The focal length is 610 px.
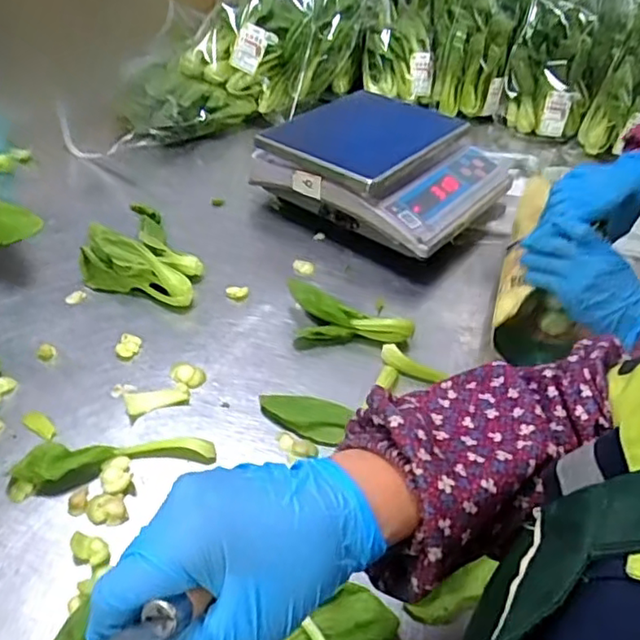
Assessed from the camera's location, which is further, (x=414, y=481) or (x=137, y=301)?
(x=137, y=301)

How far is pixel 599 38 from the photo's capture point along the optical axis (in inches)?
44.86

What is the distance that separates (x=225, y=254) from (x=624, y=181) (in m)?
0.51

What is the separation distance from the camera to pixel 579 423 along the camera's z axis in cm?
34.4

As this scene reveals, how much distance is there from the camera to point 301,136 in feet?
3.00

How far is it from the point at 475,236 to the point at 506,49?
0.47m

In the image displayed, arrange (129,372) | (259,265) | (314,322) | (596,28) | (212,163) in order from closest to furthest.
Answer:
(129,372) → (314,322) → (259,265) → (212,163) → (596,28)

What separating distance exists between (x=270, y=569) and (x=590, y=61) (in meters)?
1.20

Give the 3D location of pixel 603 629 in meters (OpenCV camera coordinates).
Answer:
(0.091, 0.099, 0.195)

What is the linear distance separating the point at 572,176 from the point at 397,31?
583mm

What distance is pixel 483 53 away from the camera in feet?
3.75

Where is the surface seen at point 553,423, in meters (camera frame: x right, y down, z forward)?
(0.129, 0.057, 0.339)

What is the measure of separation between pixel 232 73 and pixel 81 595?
2.782ft

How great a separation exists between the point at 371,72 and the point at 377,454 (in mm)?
1039

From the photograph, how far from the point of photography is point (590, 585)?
209 mm

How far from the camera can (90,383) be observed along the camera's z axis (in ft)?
2.12

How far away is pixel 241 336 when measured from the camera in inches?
28.41

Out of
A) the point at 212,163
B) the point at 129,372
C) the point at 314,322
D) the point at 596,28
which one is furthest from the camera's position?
the point at 596,28

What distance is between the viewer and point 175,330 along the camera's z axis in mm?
726

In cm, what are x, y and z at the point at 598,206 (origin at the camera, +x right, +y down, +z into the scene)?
(31.9, -13.0, 70.0)

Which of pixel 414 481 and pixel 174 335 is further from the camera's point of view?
pixel 174 335

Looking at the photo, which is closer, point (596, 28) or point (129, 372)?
point (129, 372)

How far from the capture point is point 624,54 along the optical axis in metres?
1.13
